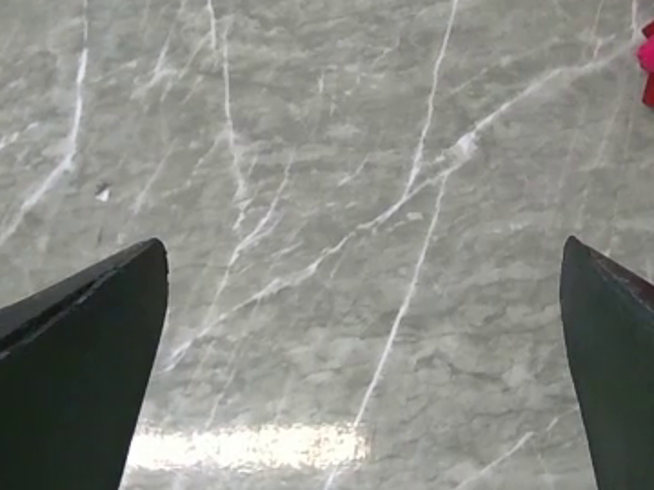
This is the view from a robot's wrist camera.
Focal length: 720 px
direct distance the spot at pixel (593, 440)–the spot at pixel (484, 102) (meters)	0.334
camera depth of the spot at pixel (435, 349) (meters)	0.384
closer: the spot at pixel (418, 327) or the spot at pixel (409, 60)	spot at pixel (418, 327)
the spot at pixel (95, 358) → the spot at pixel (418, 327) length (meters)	0.285
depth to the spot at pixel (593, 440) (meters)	0.126
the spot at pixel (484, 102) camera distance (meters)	0.433
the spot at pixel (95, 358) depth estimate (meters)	0.120
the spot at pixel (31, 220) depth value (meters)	0.475
